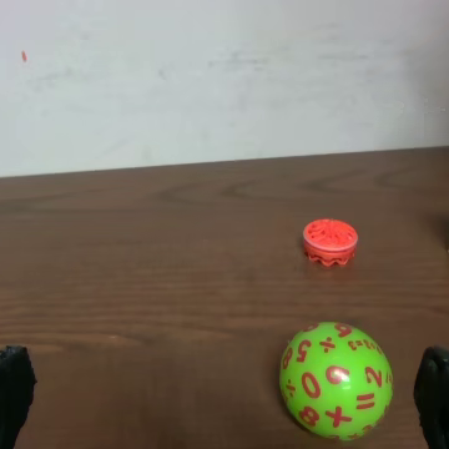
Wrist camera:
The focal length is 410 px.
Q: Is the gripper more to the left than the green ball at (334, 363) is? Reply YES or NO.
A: YES
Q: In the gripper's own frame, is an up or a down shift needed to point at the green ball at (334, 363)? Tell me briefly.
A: Move the gripper down.
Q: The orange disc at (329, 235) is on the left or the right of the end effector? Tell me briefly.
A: I'm going with right.
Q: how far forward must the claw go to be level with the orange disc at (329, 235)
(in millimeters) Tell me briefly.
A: The orange disc at (329, 235) is 277 mm ahead.
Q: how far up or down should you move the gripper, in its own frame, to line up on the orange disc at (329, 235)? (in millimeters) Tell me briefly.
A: Move 109 mm down.
